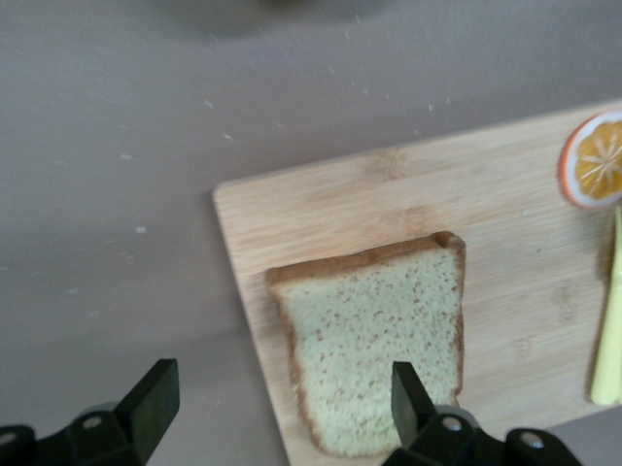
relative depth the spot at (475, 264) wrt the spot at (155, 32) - 5 cm
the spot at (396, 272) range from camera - 21 cm
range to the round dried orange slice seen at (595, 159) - 23 cm
